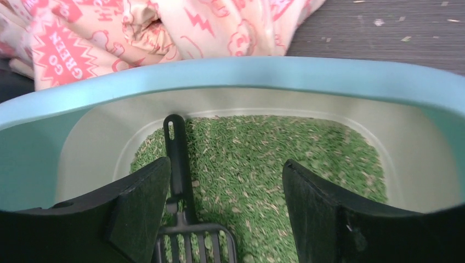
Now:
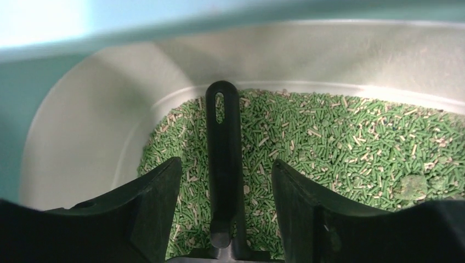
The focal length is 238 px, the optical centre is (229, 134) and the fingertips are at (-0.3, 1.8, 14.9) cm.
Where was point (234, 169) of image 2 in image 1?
[183, 168]
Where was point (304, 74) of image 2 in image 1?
[227, 105]
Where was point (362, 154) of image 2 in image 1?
[267, 151]
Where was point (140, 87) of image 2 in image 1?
[125, 123]
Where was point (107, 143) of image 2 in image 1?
[106, 160]
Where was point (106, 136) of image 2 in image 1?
[105, 155]
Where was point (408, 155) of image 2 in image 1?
[295, 148]
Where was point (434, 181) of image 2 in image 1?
[312, 163]
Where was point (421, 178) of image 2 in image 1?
[304, 162]
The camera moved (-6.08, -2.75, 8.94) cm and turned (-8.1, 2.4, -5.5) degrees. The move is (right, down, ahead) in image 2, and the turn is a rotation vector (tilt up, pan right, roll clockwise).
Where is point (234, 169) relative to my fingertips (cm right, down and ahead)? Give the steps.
In image 1: (183, 168)
Lens distortion: small
Corrected for the turn = (183, 168) rotated by (8.1, -2.4, 5.5) degrees = (172, 129)
Parallax in x = 172 - 234 = -62 px
Pixels from centre = 172 - 229 = -57 px
Depth = (focal length · move right - pixels from centre · move ahead) / parallax = (238 · (-6.08) - (-57) · 8.94) / (-62) = (-1447.04 - (-509.58)) / (-62) = -937.46 / (-62) = 15.1 cm
Right of the camera = (x - centre x) · depth / focal length = (234 - 229) · 15.1 / 238 = 0.3 cm
Down from the camera = (y - centre y) · depth / focal length = (169 - 134) · 15.1 / 238 = 2.2 cm
Offset = (right, down, depth) - fingertips = (0.3, 2.2, 15.1) - (-0.3, 1.8, 14.9) = (0.6, 0.4, 0.2) cm
Would closing now pinch that exact spot? yes
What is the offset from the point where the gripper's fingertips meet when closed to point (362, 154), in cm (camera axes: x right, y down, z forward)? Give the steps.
In image 1: (267, 151)
Lens distortion: small
Corrected for the turn = (267, 151) rotated by (8.1, -2.4, 5.5) degrees = (257, 120)
Parallax in x = 257 - 362 = -105 px
Pixels from centre = 257 - 229 = 28 px
Depth = (focal length · move right - pixels from centre · move ahead) / parallax = (238 · (-6.08) - 28 · 8.94) / (-105) = (-1447.04 - 250.32) / (-105) = -1697.36 / (-105) = 16.2 cm
Right of the camera ≈ 9.2 cm
Down from the camera ≈ 1.4 cm
Offset = (right, down, depth) - fingertips = (9.2, 1.4, 16.2) - (-0.3, 1.8, 14.9) = (9.5, -0.4, 1.3) cm
Would closing now pinch that exact spot? no
